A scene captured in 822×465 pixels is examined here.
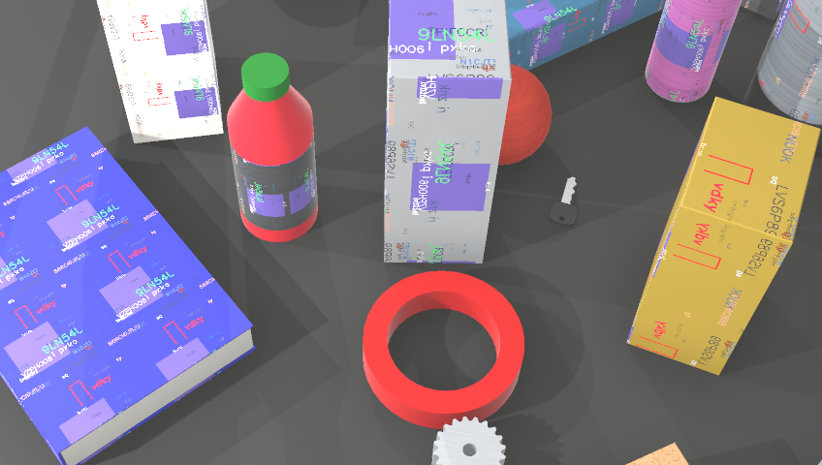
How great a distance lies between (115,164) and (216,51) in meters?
0.155

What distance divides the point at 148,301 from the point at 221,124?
0.571 feet

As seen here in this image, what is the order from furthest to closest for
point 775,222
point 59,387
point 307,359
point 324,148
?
point 324,148
point 307,359
point 59,387
point 775,222

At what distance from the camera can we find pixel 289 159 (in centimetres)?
77.2

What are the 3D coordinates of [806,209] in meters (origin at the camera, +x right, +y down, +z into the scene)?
(0.299, -0.017, 0.881)

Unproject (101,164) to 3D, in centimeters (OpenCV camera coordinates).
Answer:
(-22.4, -4.9, 84.2)

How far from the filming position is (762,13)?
3.250 feet

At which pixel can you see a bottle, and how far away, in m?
(272,151), 0.759 m

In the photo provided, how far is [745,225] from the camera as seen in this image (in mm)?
667

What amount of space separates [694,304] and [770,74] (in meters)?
0.230

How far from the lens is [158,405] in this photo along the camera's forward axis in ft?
2.513

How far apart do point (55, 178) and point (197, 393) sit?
192mm

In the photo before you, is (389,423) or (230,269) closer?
(389,423)

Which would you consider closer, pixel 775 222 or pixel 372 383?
pixel 775 222

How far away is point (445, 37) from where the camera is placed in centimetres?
69.3

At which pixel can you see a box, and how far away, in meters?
[725,234], 0.678 meters

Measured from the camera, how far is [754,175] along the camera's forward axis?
2.254 feet

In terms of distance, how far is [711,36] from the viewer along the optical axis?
34.19 inches

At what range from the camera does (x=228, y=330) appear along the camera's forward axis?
769 millimetres
